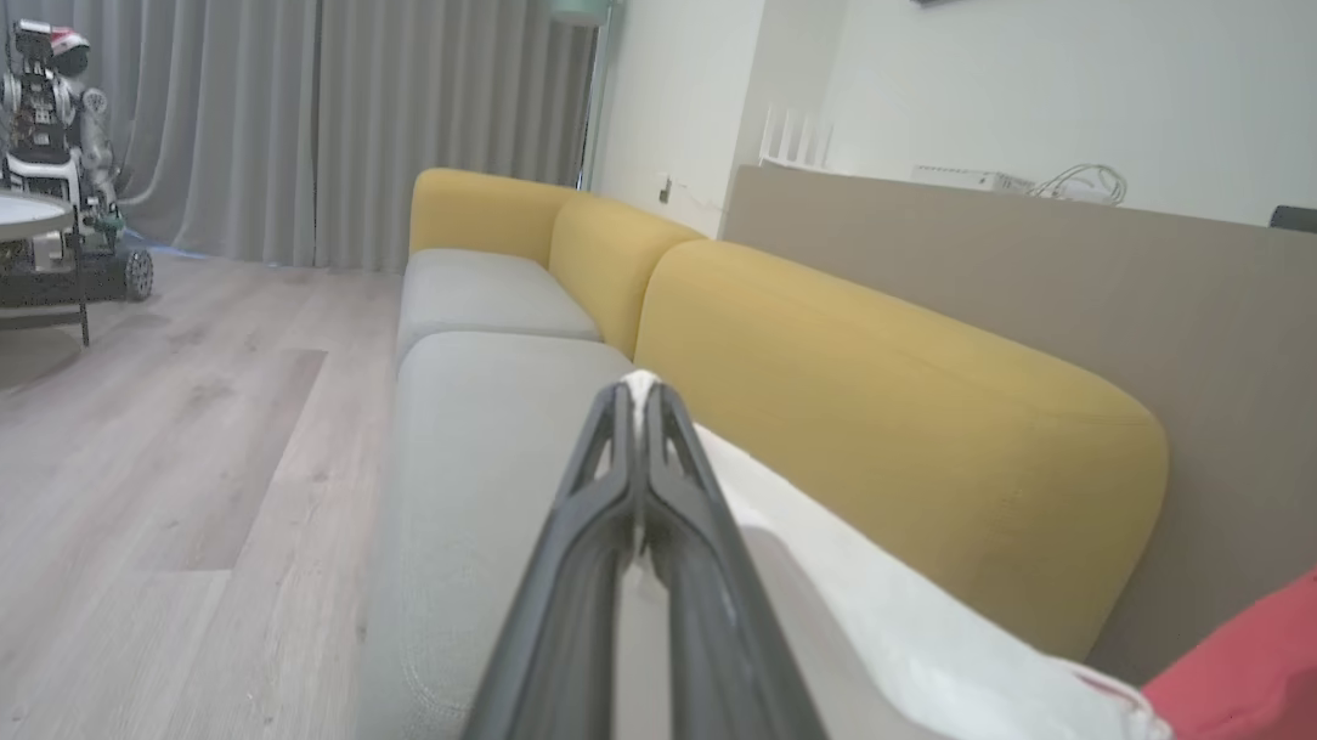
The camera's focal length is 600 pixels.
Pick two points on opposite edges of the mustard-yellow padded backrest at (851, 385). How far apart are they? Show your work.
Actual size ≈ 103.9 cm
Endpoints: (655, 271), (1140, 554)
Size in the image = √((1140 - 655)² + (554 - 271)²) = 562 px
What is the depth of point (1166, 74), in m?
0.928
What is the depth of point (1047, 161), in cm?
111.4
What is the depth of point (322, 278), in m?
2.871
